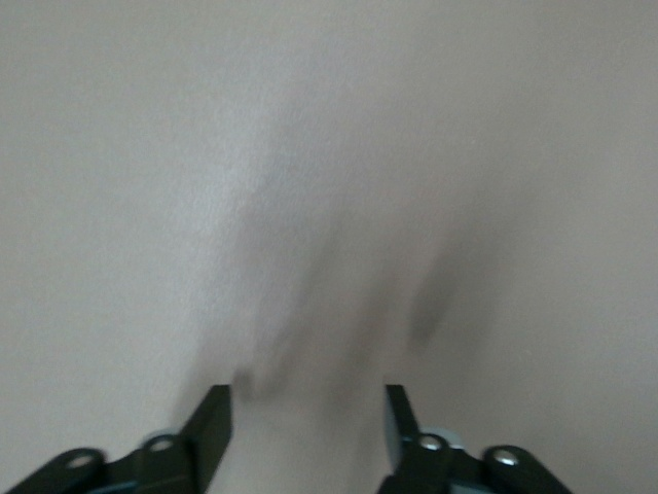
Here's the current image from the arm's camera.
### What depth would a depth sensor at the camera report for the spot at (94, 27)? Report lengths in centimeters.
16.1 cm.

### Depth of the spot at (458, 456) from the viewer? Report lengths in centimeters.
11.3 cm.

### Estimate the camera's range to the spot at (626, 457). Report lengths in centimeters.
17.9 cm.

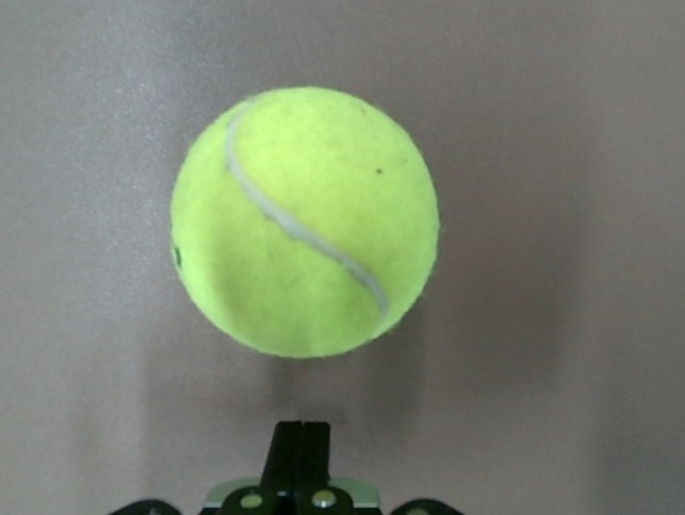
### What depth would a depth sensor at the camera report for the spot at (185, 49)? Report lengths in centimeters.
16.0 cm.

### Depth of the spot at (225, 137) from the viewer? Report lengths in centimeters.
12.7 cm.

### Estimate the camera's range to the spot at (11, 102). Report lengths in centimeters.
15.7 cm.

